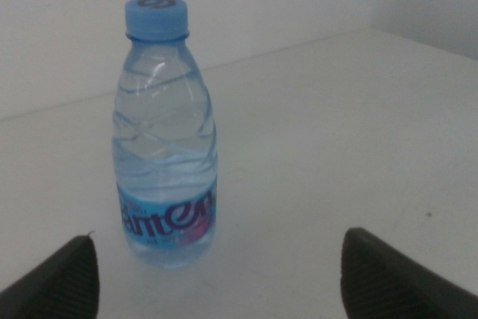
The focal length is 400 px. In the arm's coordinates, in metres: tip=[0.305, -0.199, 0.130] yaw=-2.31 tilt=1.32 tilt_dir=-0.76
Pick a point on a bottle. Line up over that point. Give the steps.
Bottle: pixel (164, 140)
Spot straight below the gripper: below the image
Offset right in the image: about -0.024 m
Offset up in the image: about 0.102 m
Image right, in the arm's axes = (cos(yaw), sin(yaw)) = (cos(-2.31), sin(-2.31)) = (-0.674, -0.739)
Image up, in the arm's axes = (-sin(yaw), cos(yaw)) = (0.739, -0.674)
Move = offset right * image right + offset up * image up = -0.024 * (-0.674, -0.739) + 0.102 * (0.739, -0.674) = (0.092, -0.051) m
Target = tip + move = (0.305, -0.199) + (0.092, -0.051) = (0.397, -0.250) m
Distance to move = sqrt(0.092^2 + (-0.051)^2) = 0.105 m
Already lined up (within 0.02 m)? 0.105 >= 0.02, so no
